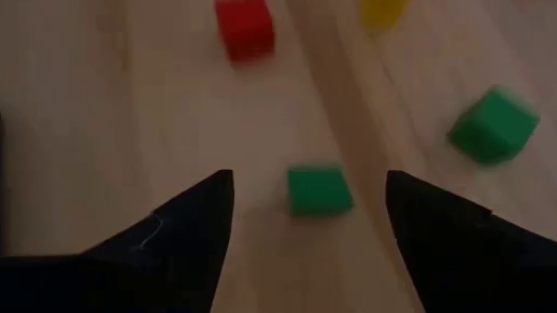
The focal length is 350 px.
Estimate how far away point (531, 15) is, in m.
0.249
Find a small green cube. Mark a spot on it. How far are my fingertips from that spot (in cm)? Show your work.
Where the fingertips would meet: pixel (314, 184), depth ≈ 10.9 cm
Small green cube: pixel (318, 190), depth ≈ 17.3 cm
Ahead = object depth − fingertip depth = 17.3 − 10.9 = 6.4 cm
Right of the fingertips ≈ 0.9 cm
Down from the fingertips ≈ 1.4 cm
Distance = √(ahead² + right² + down²) = √(6.4² + 0.9² + 1.4²) = 6.6 cm
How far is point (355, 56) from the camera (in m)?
0.229
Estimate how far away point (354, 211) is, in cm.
19.2
